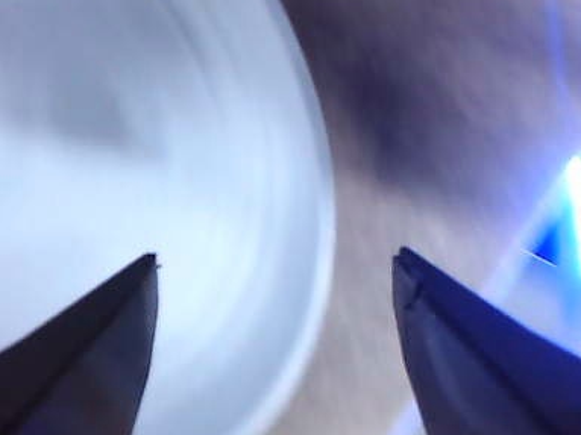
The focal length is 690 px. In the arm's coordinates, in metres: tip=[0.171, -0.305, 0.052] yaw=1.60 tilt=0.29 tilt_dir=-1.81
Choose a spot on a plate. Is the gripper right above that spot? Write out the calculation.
Plate: pixel (47, 84)
Spot straight below the gripper: (323, 224)
Error right in the picture ≈ -0.069 m
Error up in the picture ≈ 0.029 m
Picture right, in the arm's axes = (cos(yaw), sin(yaw)) = (cos(1.60), sin(1.60)) = (-0.029, 1.000)
Picture up, in the arm's axes = (-sin(yaw), cos(yaw)) = (-1.000, -0.029)
Move = error right × picture right + error up × picture up = -0.069 × (-0.029, 1.000) + 0.029 × (-1.000, -0.029) = (-0.027, -0.070) m
Target = tip + move = (0.171, -0.305) + (-0.027, -0.070) = (0.144, -0.375) m
Length of the move = √((-0.027)² + (-0.070)²) = 0.075 m
Lined up (within 0.02 m)? 0.075 ≥ 0.02, so no
